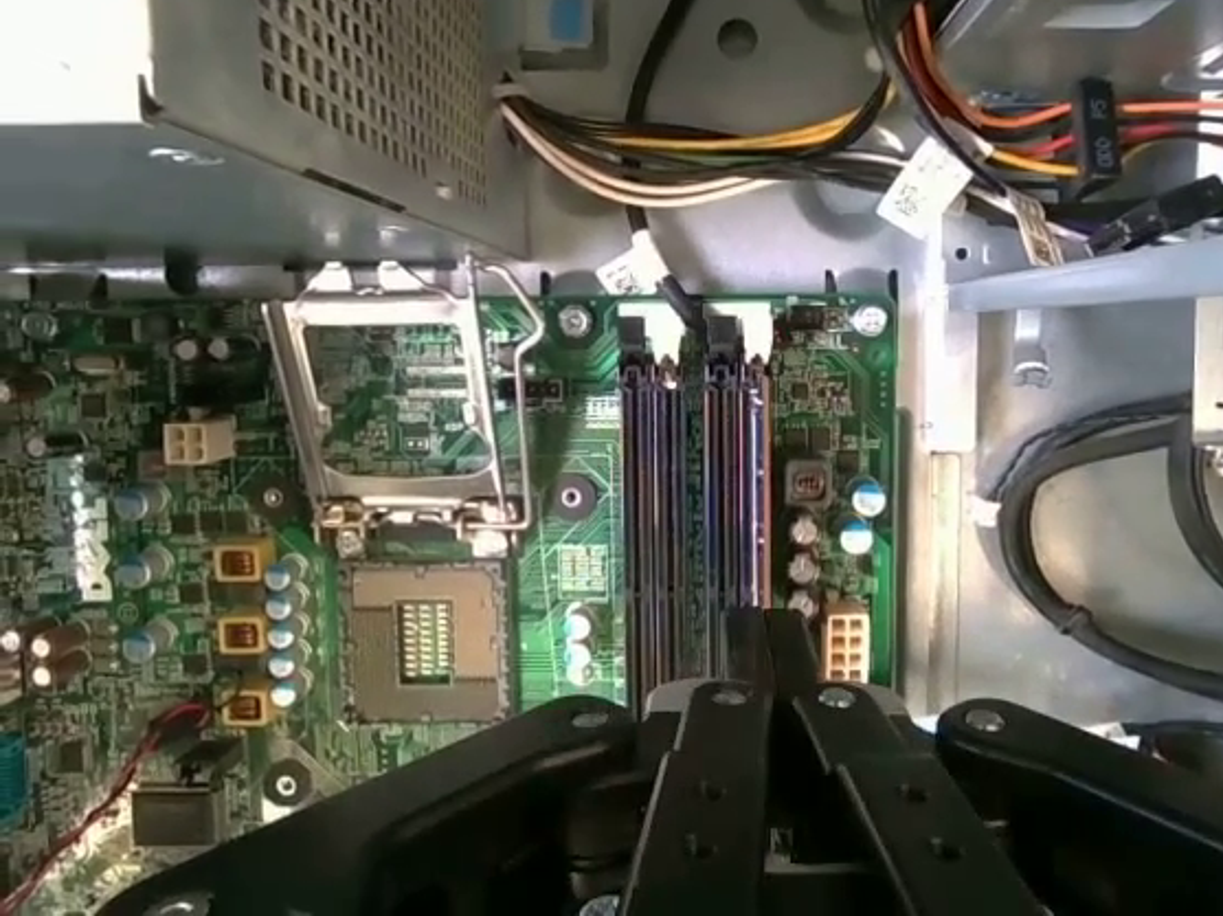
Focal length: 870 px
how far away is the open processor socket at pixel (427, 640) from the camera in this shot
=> About 21.8 cm
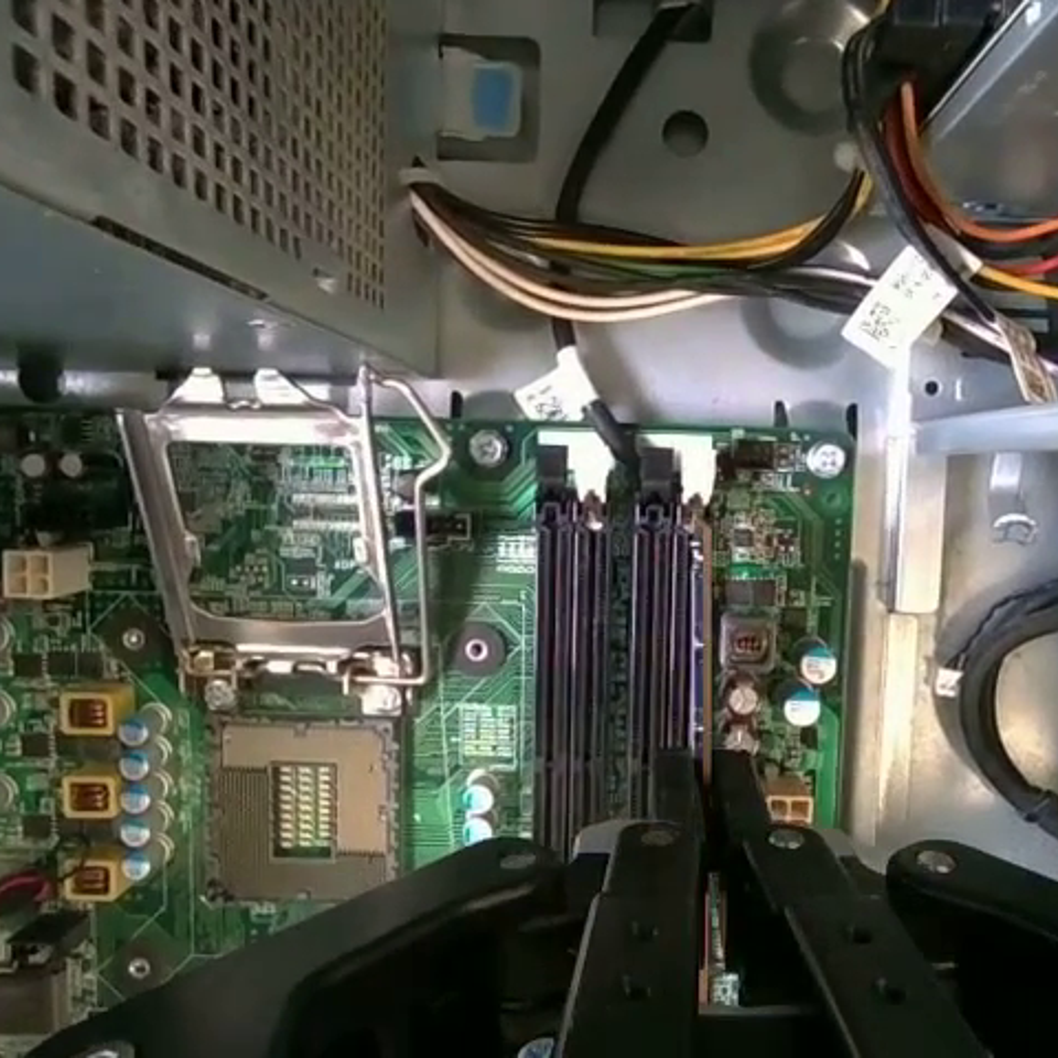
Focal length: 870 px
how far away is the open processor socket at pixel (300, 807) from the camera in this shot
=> About 19.1 cm
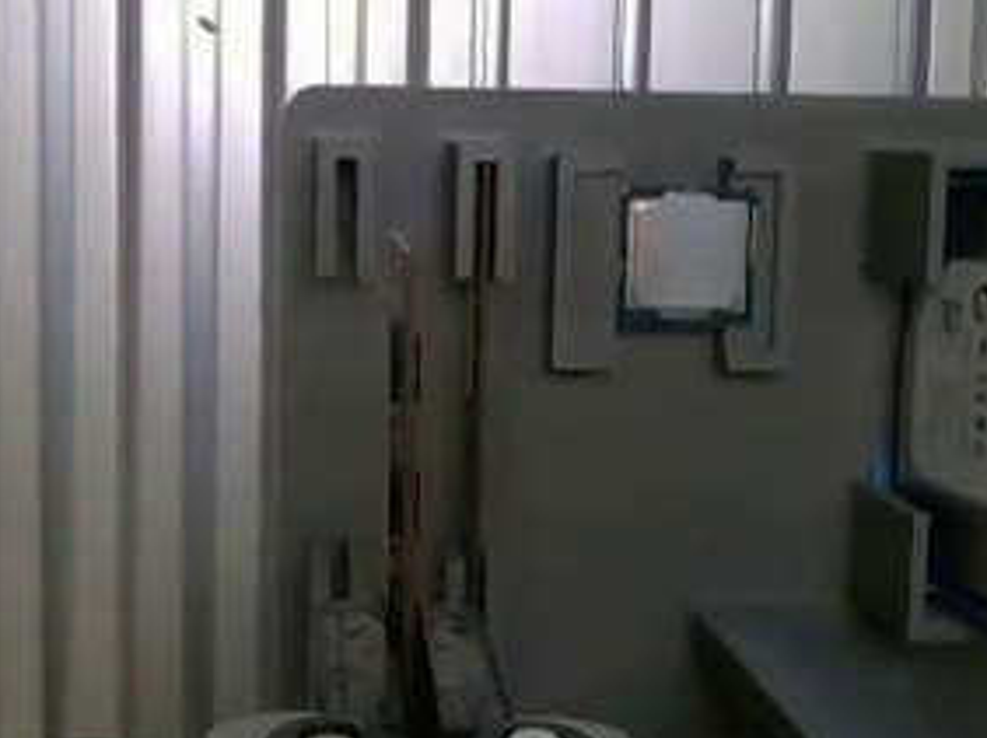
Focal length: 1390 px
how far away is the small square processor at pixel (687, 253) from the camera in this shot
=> About 36.8 cm
